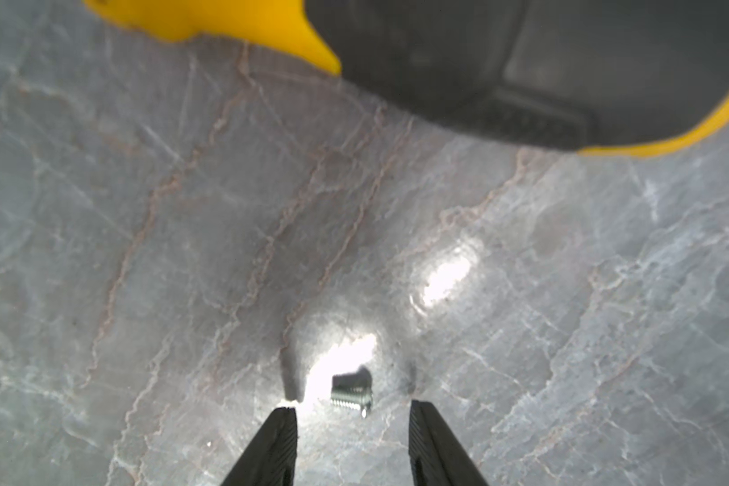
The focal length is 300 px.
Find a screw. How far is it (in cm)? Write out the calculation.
Pixel: (346, 396)
Endpoints: (330, 401), (372, 402)
Size in pixels = √((372 - 330)² + (402 - 401)²) = 42 px
True size ≈ 1.4 cm
Depth = focal length × true size / size in pixels = 300 × 1.4 / 42 = 10.0 cm
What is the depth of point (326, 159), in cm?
7.4
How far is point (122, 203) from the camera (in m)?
0.077
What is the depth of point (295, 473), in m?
0.118
